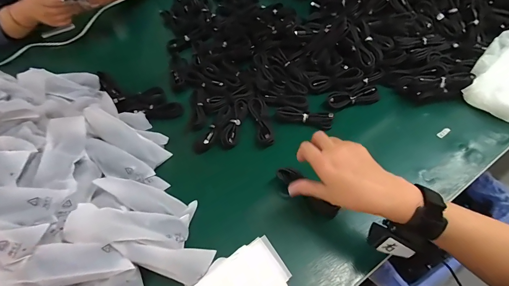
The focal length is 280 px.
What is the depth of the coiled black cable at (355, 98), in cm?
56.3
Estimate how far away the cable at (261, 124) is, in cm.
55.4
